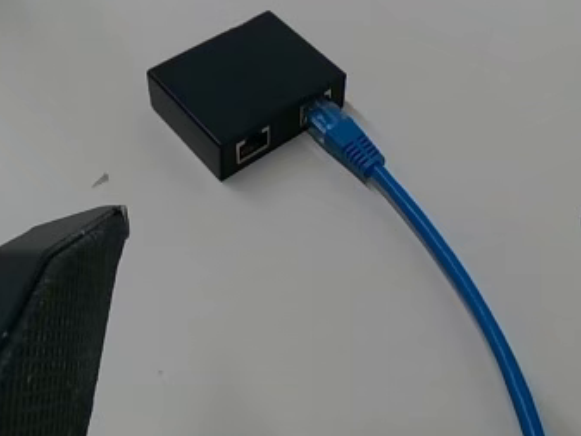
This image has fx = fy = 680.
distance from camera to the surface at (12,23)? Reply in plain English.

Along the camera's viewing axis, the surface at (12,23) is 10.4 inches out.

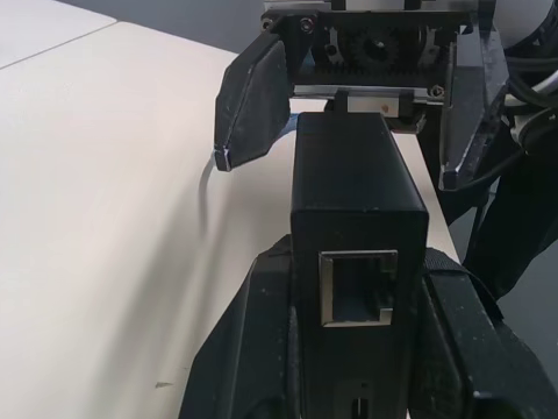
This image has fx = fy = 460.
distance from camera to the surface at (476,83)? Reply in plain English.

Along the camera's viewing axis, the surface at (476,83) is 4.3 inches out.

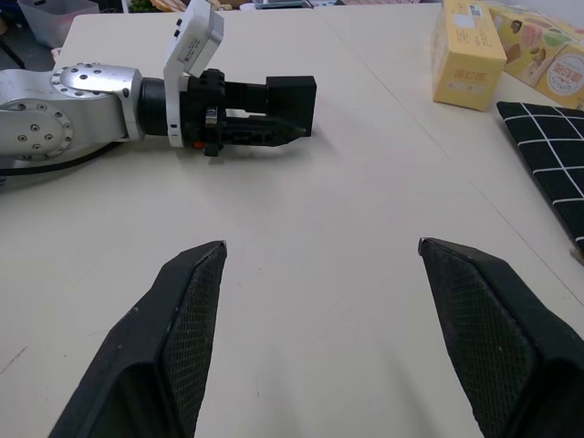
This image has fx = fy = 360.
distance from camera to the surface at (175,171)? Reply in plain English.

Along the camera's viewing axis, the surface at (175,171) is 12.2 inches out.

